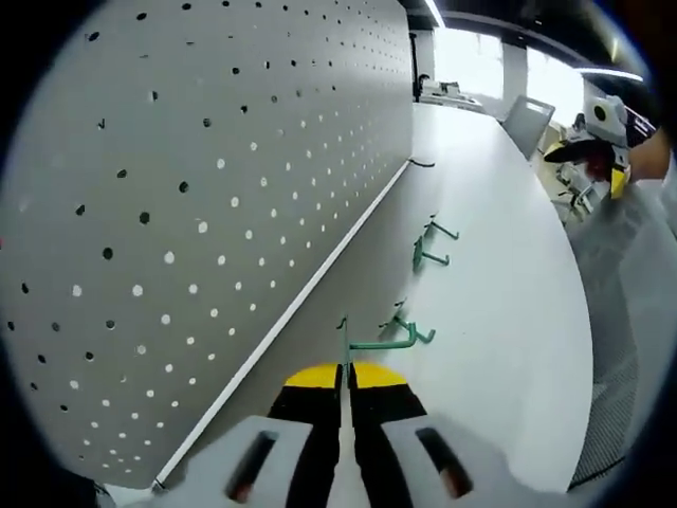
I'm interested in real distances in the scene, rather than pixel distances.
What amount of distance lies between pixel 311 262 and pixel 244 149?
0.431 feet

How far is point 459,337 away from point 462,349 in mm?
13

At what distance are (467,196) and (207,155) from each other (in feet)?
1.260

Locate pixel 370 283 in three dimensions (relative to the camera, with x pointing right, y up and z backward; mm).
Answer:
(31, -26, -230)

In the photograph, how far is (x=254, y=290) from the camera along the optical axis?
0.160m

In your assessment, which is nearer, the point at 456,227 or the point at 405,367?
the point at 405,367

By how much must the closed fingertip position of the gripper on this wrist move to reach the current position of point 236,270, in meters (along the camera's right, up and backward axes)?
(-0.068, 0.042, -0.014)

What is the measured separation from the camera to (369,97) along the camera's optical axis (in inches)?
8.64

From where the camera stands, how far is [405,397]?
6.7 cm

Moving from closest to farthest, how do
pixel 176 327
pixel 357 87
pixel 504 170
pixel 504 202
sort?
pixel 176 327 → pixel 357 87 → pixel 504 202 → pixel 504 170

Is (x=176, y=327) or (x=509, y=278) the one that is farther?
(x=509, y=278)

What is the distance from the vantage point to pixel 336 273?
0.245 m

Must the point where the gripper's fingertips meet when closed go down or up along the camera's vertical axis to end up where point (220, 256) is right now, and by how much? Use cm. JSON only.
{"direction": "up", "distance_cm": 5.2}

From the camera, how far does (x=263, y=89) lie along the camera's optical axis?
105 millimetres

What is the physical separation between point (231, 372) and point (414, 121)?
3.492 feet

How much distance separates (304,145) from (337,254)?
5.39 inches

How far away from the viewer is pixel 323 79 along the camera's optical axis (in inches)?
5.70

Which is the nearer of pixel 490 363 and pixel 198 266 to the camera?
pixel 198 266

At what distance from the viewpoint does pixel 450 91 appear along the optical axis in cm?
256.9

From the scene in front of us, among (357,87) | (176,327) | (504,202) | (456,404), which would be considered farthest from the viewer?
(504,202)

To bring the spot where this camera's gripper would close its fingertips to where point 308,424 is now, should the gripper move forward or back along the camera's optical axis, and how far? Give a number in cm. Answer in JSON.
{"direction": "back", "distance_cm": 7.0}

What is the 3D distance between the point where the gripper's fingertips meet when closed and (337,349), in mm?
65

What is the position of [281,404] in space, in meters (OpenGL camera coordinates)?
(-0.021, -0.052, -0.065)

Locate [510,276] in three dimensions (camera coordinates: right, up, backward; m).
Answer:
(0.201, -0.022, -0.210)

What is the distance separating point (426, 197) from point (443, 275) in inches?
6.67

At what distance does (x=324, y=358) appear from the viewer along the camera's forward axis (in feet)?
0.583

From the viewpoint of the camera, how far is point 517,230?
0.870 ft
